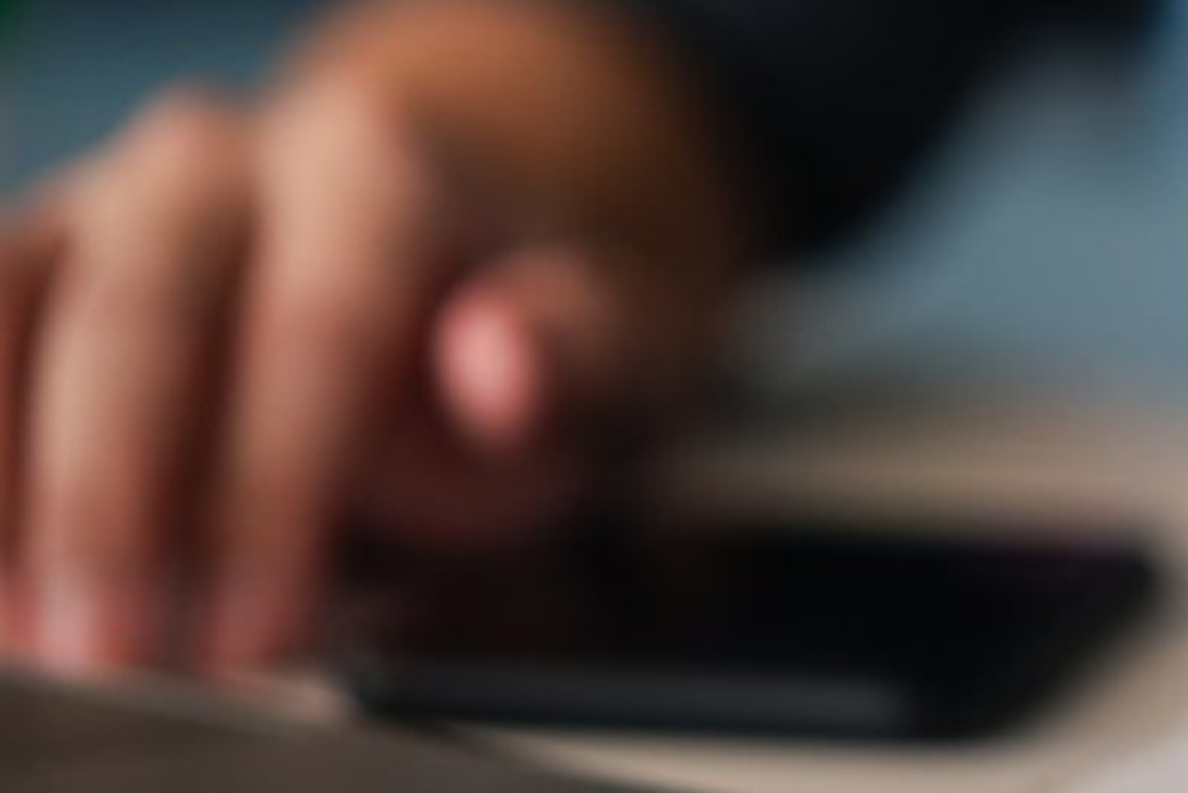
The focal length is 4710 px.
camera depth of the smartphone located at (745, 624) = 27.9 in
